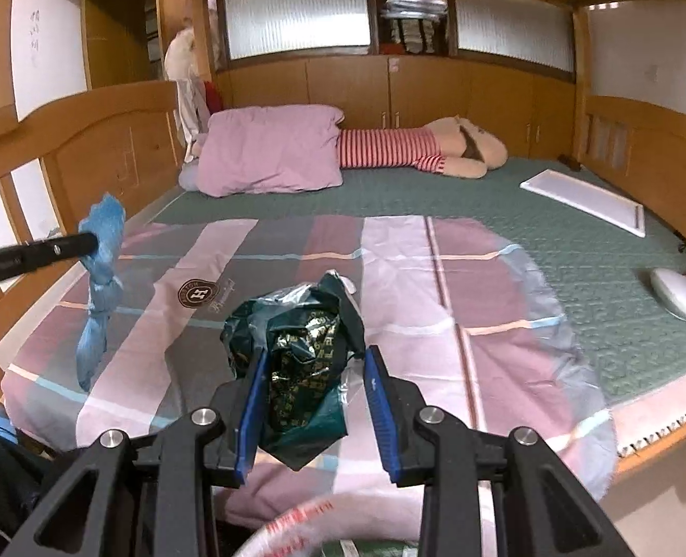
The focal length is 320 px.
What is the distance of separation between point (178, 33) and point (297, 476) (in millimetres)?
1870

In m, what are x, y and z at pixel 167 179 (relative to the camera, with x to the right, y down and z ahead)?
(-0.657, -0.375, 1.040)

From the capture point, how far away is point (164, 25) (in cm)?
110.6

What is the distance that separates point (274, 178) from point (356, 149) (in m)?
0.35

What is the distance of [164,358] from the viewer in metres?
0.41

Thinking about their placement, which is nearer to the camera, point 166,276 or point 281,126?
point 166,276

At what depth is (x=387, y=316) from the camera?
47.6 centimetres

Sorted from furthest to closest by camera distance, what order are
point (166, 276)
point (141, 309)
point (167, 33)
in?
point (167, 33) → point (166, 276) → point (141, 309)

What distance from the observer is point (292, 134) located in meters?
1.04

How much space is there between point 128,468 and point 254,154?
1.07 meters

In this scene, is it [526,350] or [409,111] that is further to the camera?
[409,111]

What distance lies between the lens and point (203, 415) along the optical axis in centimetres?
7.3

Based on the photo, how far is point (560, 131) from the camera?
4.253 feet

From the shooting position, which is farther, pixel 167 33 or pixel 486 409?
pixel 167 33

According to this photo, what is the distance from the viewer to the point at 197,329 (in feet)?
1.52

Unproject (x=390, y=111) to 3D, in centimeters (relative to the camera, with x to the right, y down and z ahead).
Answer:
(23.2, -78.4, 135.6)

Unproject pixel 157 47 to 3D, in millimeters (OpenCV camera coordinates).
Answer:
(-1822, -2348, 2183)

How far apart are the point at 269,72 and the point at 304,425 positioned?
159.4 cm

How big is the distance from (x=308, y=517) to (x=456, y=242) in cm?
58.4

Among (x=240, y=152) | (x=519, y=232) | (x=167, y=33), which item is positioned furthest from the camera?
(x=167, y=33)

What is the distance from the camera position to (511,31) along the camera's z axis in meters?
1.08

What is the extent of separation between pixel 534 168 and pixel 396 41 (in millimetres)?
910

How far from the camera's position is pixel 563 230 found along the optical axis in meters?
0.71
